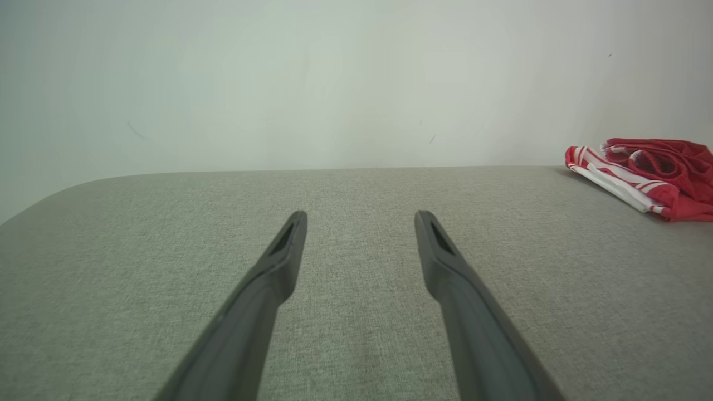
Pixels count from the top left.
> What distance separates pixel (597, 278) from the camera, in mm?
205 mm
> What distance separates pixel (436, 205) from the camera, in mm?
285 mm
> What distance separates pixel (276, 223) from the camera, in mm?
246 mm
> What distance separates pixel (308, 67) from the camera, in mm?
442 mm
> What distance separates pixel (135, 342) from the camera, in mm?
149 mm
